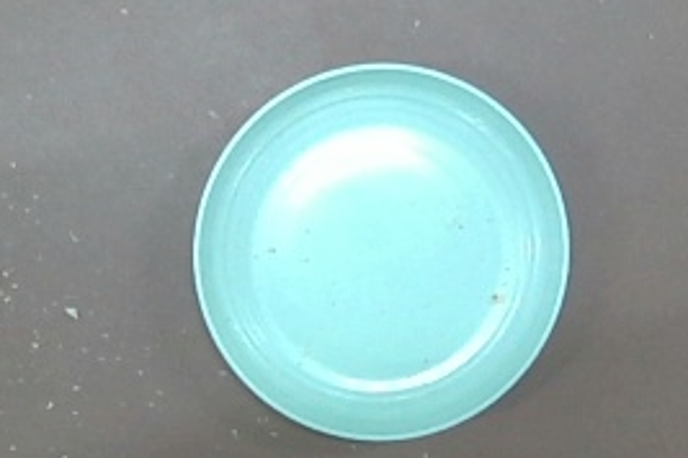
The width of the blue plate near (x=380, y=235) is 0.198 m.
